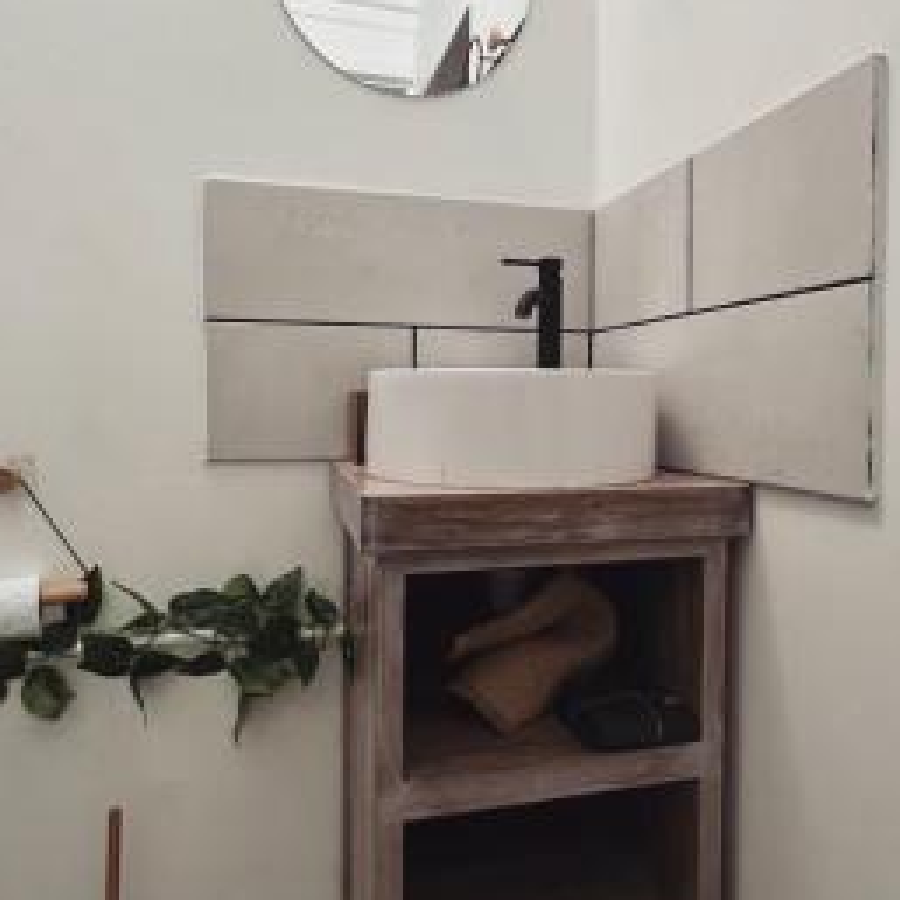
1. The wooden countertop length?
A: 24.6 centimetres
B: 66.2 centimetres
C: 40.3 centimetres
C: 40.3 centimetres
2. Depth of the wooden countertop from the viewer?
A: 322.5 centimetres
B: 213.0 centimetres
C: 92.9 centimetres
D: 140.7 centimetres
C: 92.9 centimetres
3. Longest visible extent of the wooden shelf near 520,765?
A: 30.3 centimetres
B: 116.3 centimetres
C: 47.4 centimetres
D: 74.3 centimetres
A: 30.3 centimetres
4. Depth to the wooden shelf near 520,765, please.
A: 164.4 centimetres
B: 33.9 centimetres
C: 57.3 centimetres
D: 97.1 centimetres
D: 97.1 centimetres
